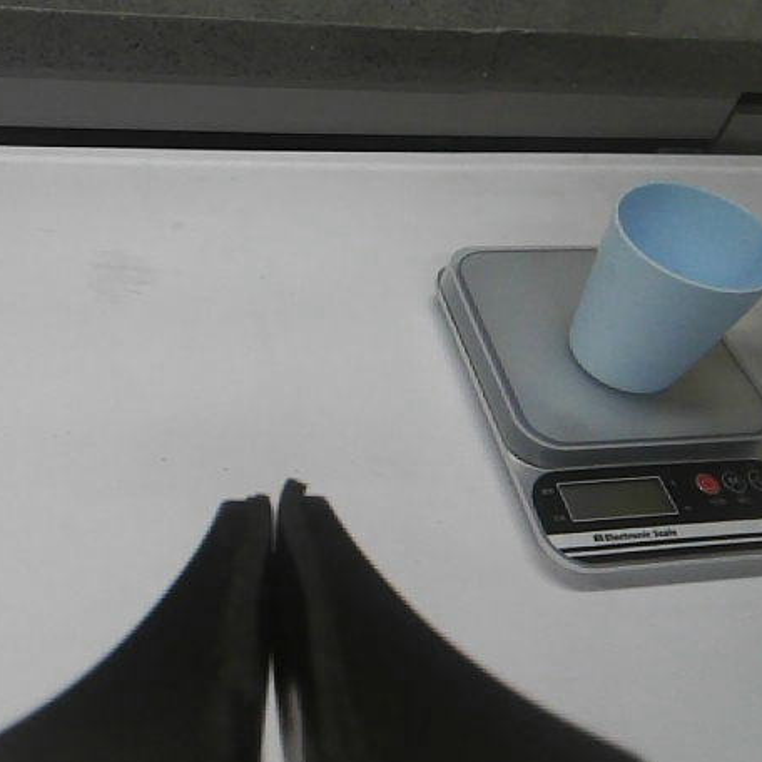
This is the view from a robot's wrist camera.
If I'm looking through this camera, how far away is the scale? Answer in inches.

15.8 in.

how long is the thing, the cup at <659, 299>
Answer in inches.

4.0 in.

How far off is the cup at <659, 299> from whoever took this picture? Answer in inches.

14.2 in.

